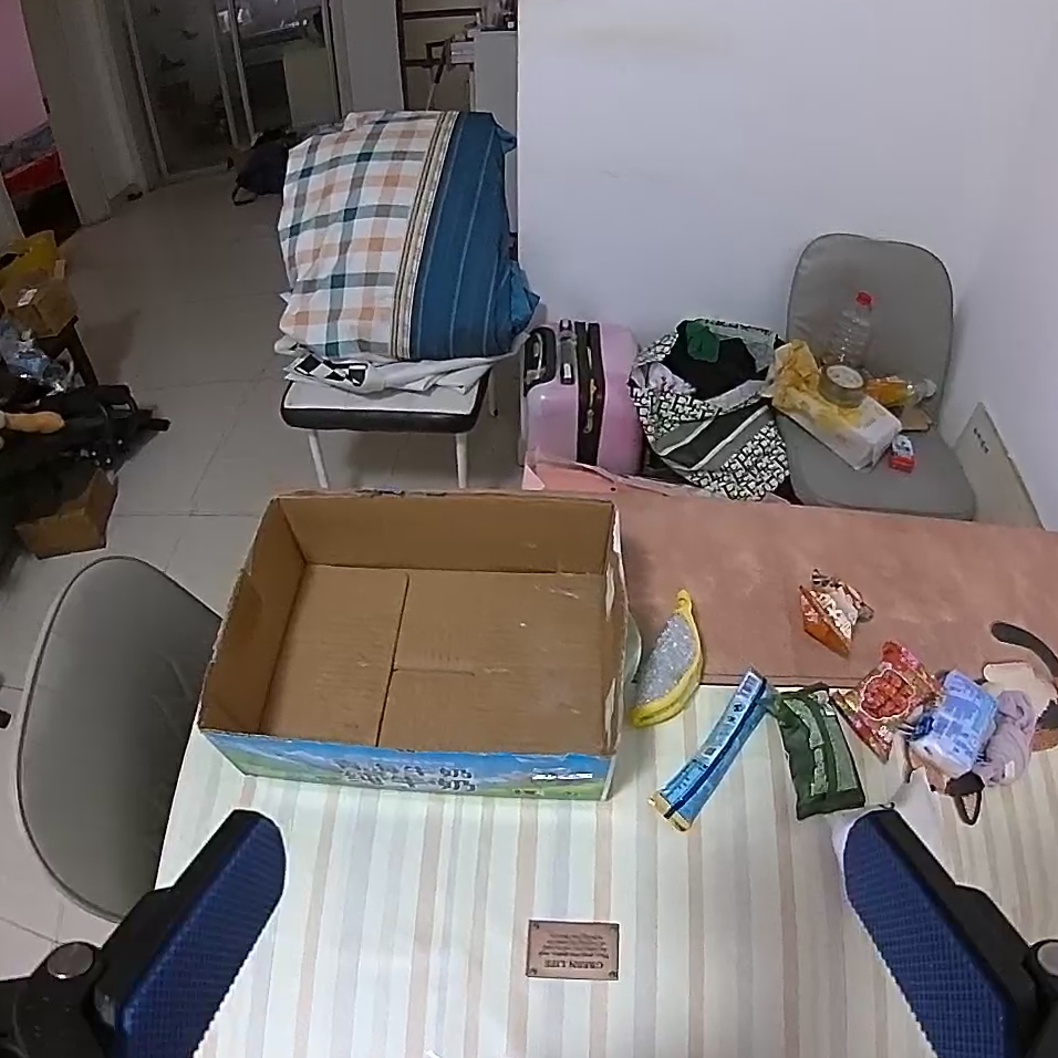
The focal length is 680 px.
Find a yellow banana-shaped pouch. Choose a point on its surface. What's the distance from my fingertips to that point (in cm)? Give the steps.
Where the fingertips would meet: at (556, 796), depth: about 13.1 cm
Yellow banana-shaped pouch: at (667, 660), depth: about 64.2 cm
Forward = object depth - fingertip depth = 64.2 - 13.1 = 51.1 cm
Right of the fingertips: about 10.4 cm
Down from the fingertips: about 0.5 cm
Distance = sqrt(forward^2 + right^2 + down^2) = sqrt(51.1^2 + 10.4^2 + 0.5^2) = 52.1 cm
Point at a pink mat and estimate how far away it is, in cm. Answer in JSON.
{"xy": [868, 570], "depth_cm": 75.1}
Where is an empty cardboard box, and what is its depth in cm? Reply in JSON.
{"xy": [436, 647], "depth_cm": 67.1}
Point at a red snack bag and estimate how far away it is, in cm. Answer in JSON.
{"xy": [894, 693], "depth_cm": 62.8}
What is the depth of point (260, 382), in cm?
207.7
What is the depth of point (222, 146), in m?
3.295
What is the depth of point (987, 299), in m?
1.141
